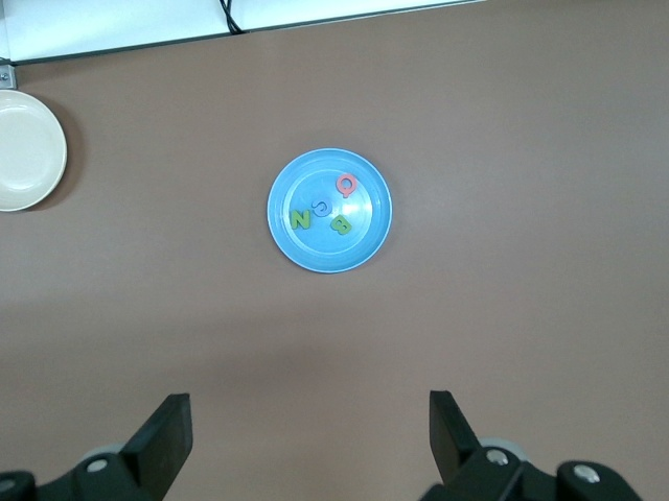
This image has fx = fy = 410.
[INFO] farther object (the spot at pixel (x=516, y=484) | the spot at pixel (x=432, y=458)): The spot at pixel (x=432, y=458).
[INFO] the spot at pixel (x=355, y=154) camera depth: 25.3 in.
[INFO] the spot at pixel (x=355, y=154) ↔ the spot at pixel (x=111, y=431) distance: 24.4 in.
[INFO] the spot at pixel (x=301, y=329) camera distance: 26.3 in.
